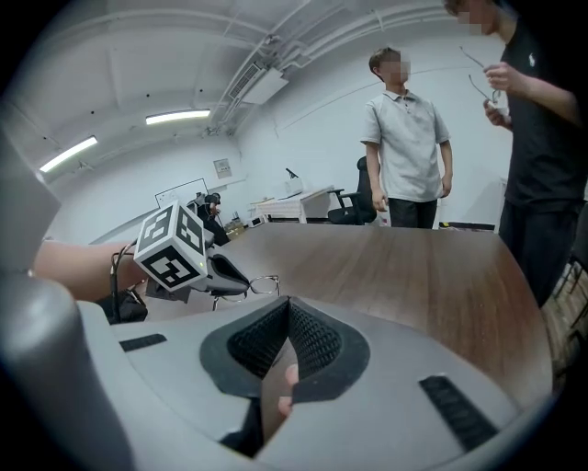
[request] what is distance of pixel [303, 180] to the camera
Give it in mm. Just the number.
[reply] 2730
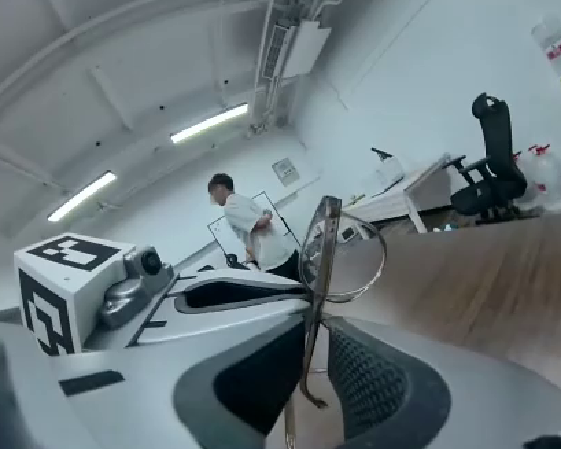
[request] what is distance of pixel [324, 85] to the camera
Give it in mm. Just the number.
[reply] 2861
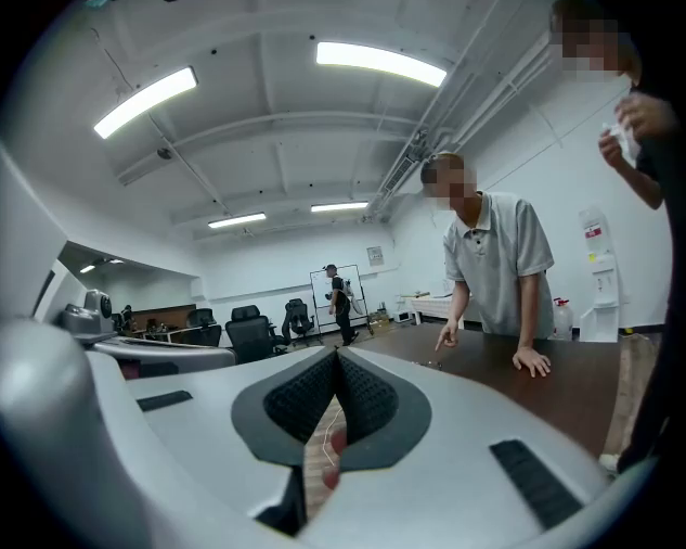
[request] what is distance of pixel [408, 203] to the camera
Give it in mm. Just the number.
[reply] 3706
